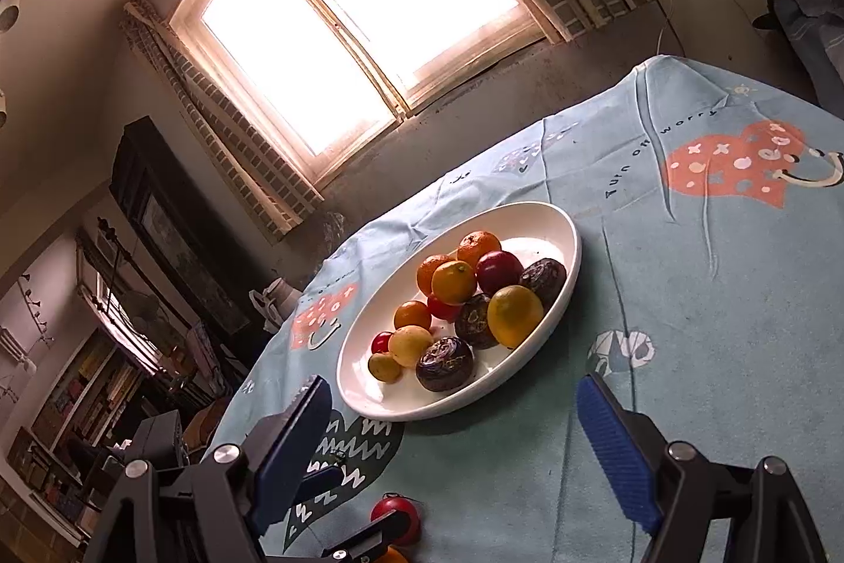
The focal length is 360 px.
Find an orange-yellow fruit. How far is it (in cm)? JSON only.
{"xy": [453, 279], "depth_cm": 28.9}
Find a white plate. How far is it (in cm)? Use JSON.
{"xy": [535, 231], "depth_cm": 34.5}
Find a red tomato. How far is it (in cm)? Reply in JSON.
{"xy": [391, 502], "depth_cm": 19.3}
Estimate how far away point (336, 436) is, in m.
0.31
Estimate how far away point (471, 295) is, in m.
0.29
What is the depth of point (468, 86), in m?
1.04
